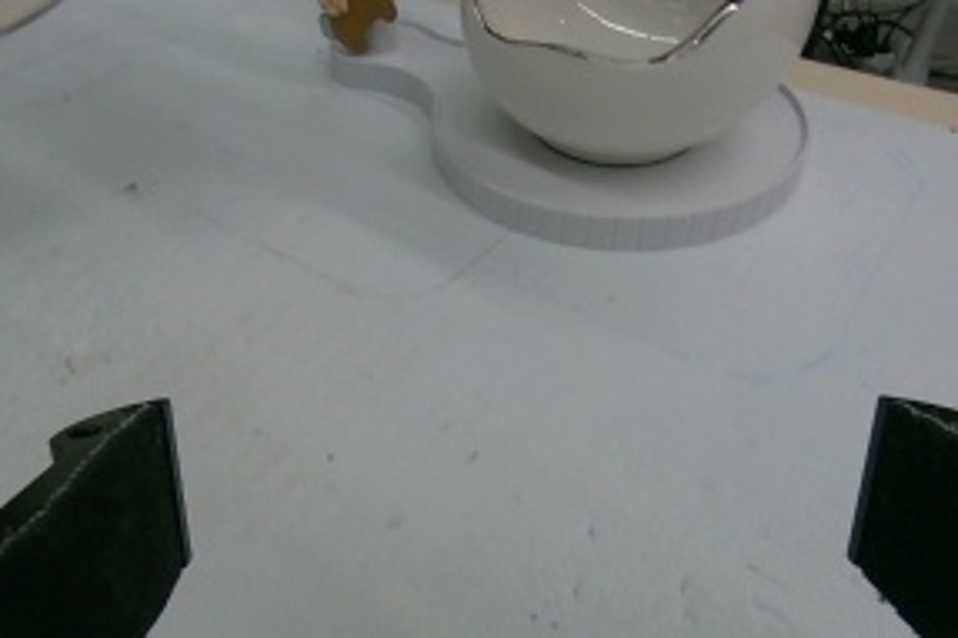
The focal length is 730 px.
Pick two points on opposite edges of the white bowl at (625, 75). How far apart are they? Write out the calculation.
Physical span ≈ 11.1 cm
Opposite edges: (482, 81), (779, 81)
Apparent span = 779 - 482 = 297 px
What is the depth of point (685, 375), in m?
0.24
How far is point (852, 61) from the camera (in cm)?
164.3
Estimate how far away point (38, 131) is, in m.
0.38
